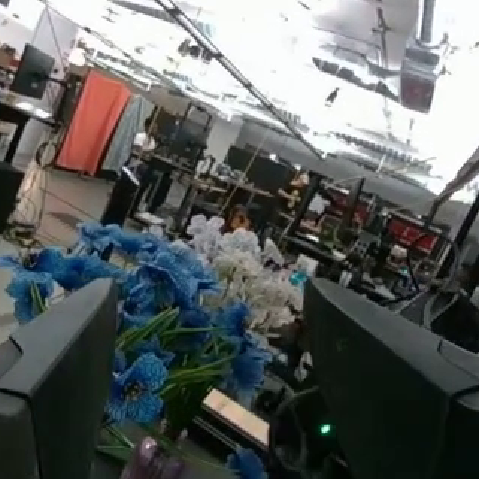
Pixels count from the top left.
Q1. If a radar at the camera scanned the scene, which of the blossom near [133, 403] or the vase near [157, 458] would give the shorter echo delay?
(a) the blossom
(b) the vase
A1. a

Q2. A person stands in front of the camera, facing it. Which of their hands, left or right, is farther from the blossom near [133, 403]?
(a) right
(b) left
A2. b

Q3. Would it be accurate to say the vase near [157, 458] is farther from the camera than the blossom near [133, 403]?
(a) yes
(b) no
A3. a

